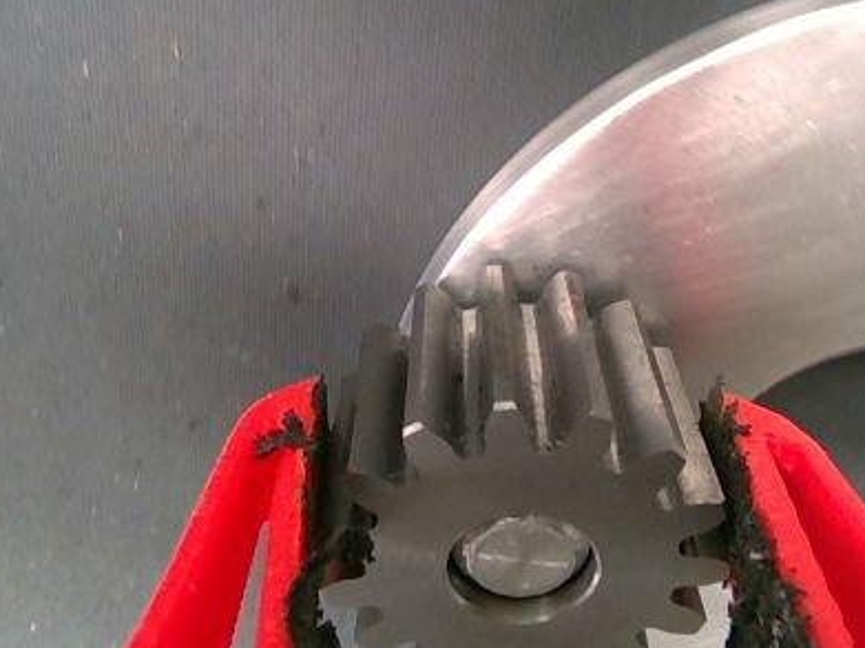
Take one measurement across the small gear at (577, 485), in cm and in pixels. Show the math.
Real span: about 3.7 cm
Edge pixels: (336, 473), (719, 493)
Span in pixels = sqrt((719 - 336)^2 + (493 - 473)^2) = 384 px
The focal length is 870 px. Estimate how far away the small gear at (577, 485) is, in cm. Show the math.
Distance = focal length * real span / span in pixels = 870 * 3.7 / 384 = 8.4 cm
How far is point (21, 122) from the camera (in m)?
0.105
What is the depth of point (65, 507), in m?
0.136
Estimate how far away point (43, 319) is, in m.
0.119
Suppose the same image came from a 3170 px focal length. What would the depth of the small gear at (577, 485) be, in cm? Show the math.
Distance = focal length * real span / span in pixels = 3170 * 3.7 / 384 = 30.5 cm
